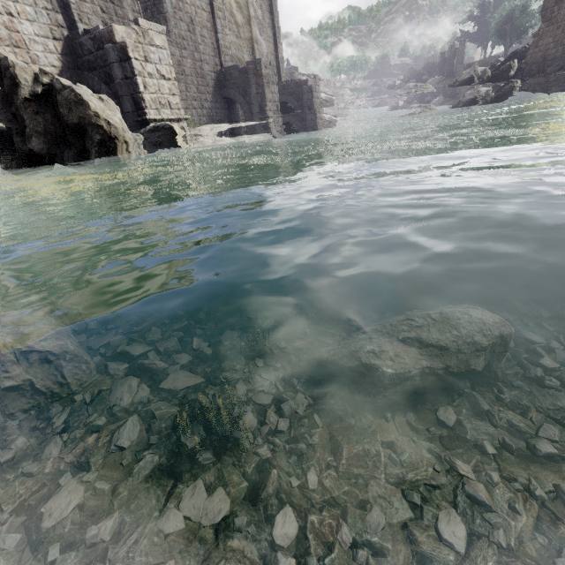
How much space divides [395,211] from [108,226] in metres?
4.72

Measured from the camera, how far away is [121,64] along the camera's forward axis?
33.1ft

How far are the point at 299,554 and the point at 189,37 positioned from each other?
21709mm

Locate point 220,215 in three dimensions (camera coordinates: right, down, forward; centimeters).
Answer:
(-107, -114, 485)

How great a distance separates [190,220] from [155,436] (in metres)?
3.72

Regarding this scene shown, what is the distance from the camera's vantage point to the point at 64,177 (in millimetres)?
5117

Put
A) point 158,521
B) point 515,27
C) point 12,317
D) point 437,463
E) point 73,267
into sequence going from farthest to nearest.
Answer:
1. point 515,27
2. point 73,267
3. point 12,317
4. point 437,463
5. point 158,521

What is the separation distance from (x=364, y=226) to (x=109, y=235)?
12.5ft

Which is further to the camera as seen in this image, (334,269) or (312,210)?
(312,210)

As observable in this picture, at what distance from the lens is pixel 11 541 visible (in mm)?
1230

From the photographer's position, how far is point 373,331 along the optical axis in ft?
6.23

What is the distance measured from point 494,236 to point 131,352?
15.3 feet

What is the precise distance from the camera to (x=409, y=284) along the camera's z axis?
2.99 m

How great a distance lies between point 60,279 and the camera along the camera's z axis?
3.11 m

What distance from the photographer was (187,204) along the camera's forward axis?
537 cm

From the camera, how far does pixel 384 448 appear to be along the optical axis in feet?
5.06

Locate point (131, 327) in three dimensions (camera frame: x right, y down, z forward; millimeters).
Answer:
(-1302, 393, 2443)

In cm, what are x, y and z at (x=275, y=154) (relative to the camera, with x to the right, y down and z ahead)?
(-21, -409, 899)

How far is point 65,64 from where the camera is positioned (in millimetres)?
10570

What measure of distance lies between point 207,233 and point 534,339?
12.8ft

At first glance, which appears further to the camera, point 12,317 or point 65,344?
point 12,317

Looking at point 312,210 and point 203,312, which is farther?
point 312,210

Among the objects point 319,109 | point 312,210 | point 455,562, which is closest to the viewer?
point 455,562
